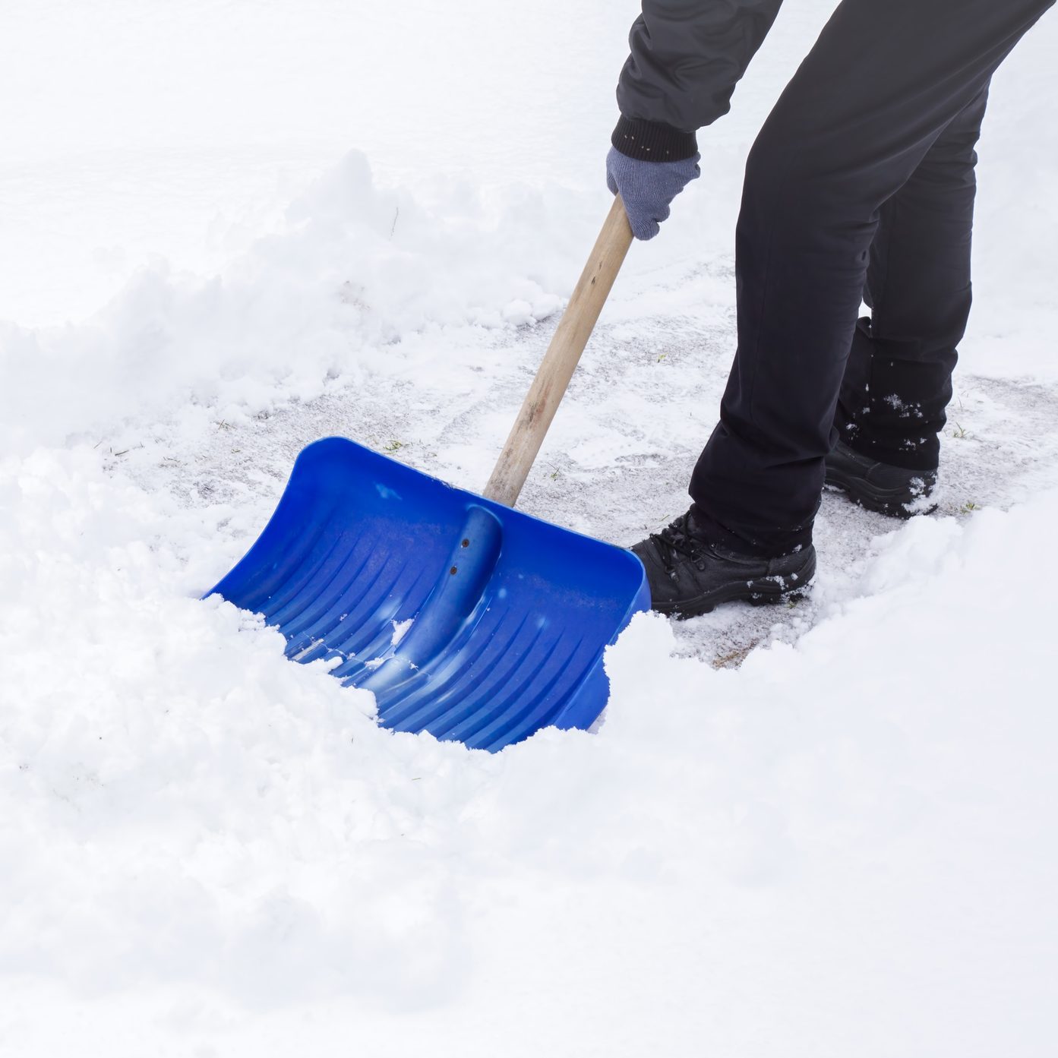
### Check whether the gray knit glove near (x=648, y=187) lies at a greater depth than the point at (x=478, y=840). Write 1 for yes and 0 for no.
1

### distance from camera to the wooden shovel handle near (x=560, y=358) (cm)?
The wooden shovel handle near (x=560, y=358) sits about 229.4cm away.

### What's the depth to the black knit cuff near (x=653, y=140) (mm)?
It's about 2267mm away.

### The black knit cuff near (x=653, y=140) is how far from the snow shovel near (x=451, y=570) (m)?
I get 0.672m.

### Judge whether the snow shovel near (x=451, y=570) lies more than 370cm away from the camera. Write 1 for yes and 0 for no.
0

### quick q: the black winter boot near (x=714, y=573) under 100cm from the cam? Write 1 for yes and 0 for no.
0

